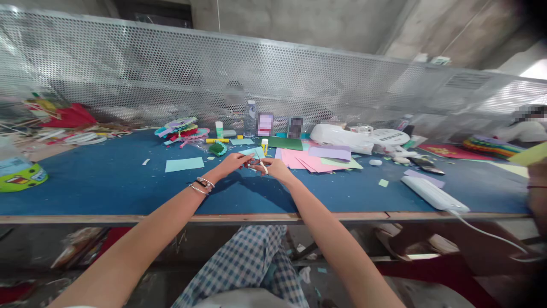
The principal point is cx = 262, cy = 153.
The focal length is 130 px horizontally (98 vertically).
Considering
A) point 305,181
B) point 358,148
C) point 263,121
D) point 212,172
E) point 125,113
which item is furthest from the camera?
point 125,113

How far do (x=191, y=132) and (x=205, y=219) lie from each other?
0.509 metres

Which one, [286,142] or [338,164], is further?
[286,142]

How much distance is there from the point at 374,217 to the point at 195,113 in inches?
38.83

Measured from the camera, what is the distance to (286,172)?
0.354 m

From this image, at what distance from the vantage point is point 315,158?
1.837ft

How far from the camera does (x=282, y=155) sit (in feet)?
1.845

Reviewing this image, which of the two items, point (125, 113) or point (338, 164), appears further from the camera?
point (125, 113)

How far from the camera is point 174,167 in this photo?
0.422 meters

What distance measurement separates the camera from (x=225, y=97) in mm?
703

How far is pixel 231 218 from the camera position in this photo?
0.289 metres

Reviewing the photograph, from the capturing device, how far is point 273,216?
300 mm

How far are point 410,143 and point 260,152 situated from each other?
88.8 cm

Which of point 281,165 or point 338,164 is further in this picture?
point 338,164

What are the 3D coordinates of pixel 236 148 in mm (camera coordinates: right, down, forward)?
(-112, -29, 578)

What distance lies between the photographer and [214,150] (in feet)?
1.726

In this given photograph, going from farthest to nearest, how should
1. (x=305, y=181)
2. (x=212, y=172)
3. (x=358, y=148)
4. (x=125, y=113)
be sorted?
(x=125, y=113)
(x=358, y=148)
(x=305, y=181)
(x=212, y=172)

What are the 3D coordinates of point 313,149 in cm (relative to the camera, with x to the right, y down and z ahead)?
(23.9, -2.6, 62.1)

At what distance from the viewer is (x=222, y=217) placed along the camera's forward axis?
28.8 centimetres

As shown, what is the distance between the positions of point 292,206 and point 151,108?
1042mm

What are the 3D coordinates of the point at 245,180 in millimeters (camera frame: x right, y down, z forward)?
(-49, 104, 400)

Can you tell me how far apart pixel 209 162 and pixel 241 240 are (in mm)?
354

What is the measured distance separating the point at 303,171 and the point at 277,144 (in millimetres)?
244
